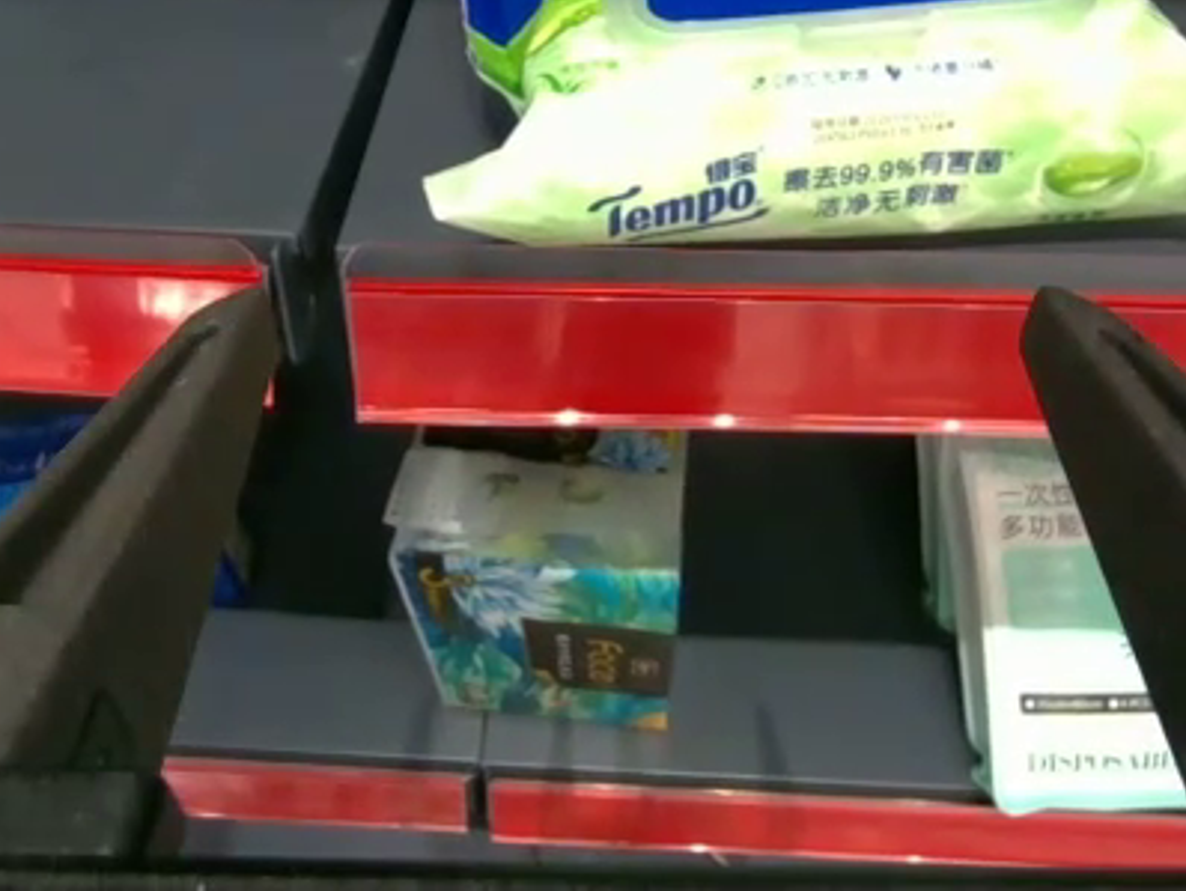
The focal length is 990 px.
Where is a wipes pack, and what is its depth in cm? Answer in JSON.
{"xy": [859, 58], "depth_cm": 21.6}
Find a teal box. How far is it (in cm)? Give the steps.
Location: (534, 543)
Edges: (395, 572), (678, 581)
Apparent size = √((678 − 395)² + (581 − 572)²) = 283 px
Physical size ≈ 13.3 cm
Depth = focal length × physical size / apparent size = 990 × 13.3 / 283 = 46.5 cm
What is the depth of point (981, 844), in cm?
56.0
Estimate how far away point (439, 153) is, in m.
0.276
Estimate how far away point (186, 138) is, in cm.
28.3
